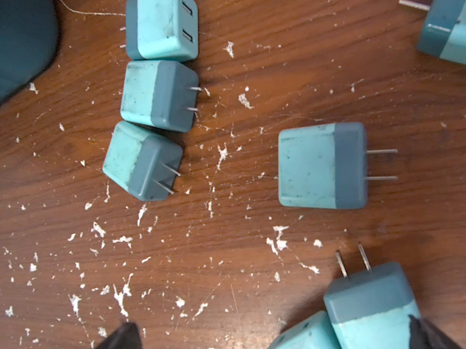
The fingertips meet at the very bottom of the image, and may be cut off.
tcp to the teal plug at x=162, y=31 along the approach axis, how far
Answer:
14.9 cm
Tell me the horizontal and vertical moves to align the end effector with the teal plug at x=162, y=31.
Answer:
7.0 cm left / 8.7 cm up
